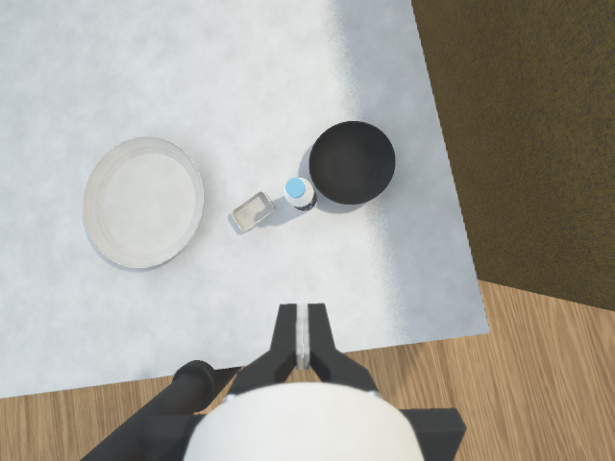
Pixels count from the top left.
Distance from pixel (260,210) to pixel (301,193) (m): 0.148
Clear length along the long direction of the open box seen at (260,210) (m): 0.075
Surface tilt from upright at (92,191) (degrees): 53
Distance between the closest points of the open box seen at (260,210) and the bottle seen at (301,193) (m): 0.036
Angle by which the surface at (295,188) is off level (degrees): 0
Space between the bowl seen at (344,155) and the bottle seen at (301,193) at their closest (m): 0.006
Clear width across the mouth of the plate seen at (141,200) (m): 0.268
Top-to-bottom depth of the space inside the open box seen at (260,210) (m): 0.017
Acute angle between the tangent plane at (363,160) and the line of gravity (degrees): 90
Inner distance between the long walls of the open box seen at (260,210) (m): 0.045
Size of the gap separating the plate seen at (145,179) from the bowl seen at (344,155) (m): 0.214
